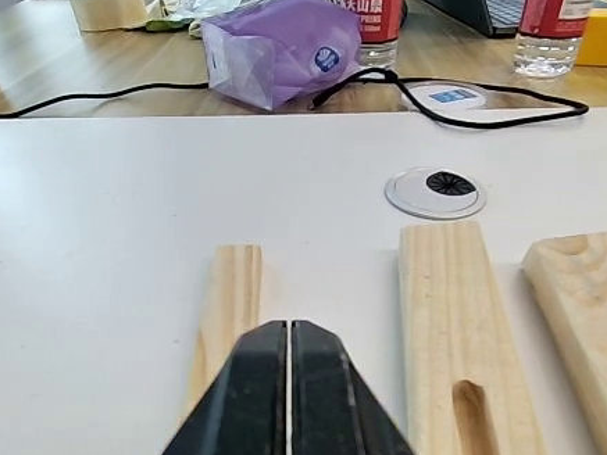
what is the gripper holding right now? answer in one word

nothing

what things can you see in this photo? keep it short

wooden pieces, white table, black cable, purple plastic packet, bottles, part of a laptop, cable hole cover

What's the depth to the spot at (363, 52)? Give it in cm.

Approximately 48.4 cm.

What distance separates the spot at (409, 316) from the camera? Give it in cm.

Approximately 16.6 cm.

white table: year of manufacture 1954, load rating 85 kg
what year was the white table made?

the white table was made in 1954.

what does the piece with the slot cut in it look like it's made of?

light-coloured wood

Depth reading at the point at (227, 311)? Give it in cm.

Approximately 18.5 cm.

